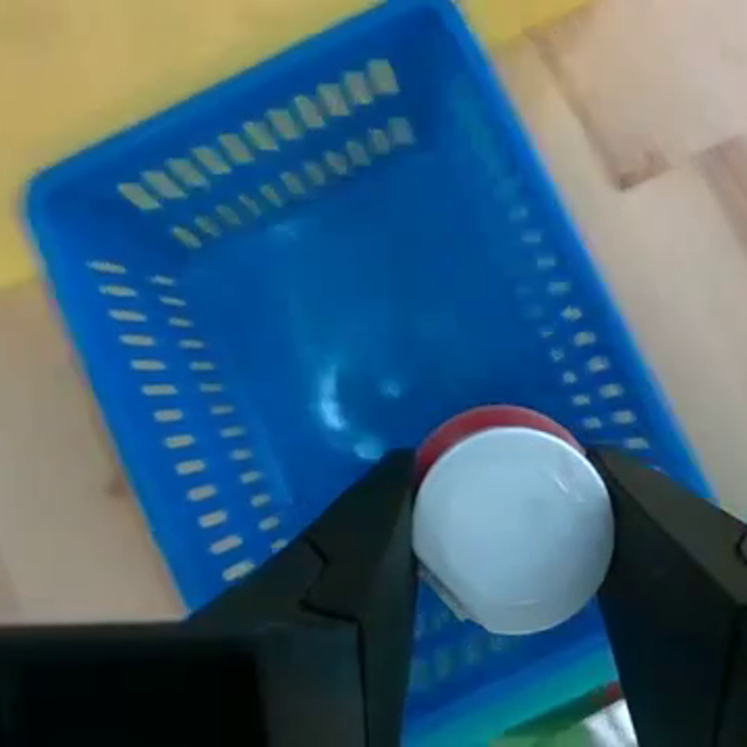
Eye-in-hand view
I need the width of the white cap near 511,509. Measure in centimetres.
I'd estimate 2.7 centimetres.

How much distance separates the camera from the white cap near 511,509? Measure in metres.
Its depth is about 0.090 metres.

